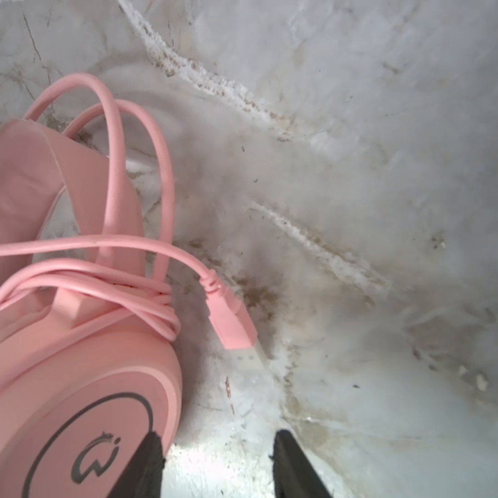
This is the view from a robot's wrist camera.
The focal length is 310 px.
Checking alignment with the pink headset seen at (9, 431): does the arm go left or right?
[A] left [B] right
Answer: [A] left
